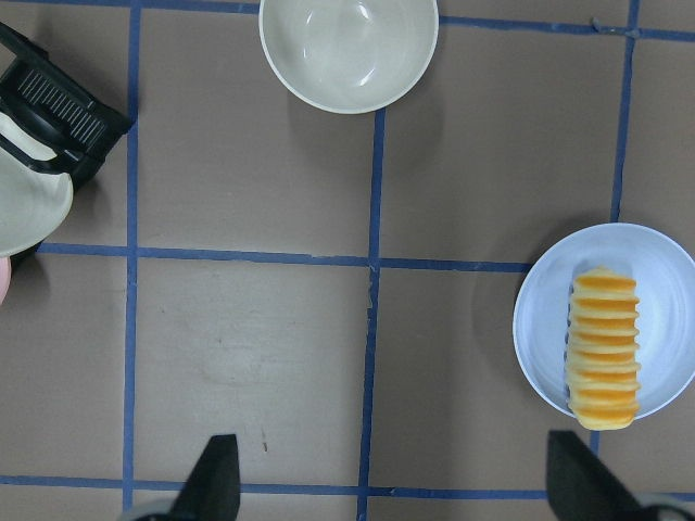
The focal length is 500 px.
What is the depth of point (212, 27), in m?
0.49
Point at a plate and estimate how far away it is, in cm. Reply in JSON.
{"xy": [637, 252], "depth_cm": 50.7}
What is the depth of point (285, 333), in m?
0.51
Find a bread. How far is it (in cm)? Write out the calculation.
Location: (602, 368)
Opposite edges: (602, 267), (602, 429)
Apparent size = 429 - 267 = 162 px
Physical size ≈ 15.3 cm
Depth = focal length × physical size / apparent size = 500 × 15.3 / 162 = 47.2 cm
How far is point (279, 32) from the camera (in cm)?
45.6
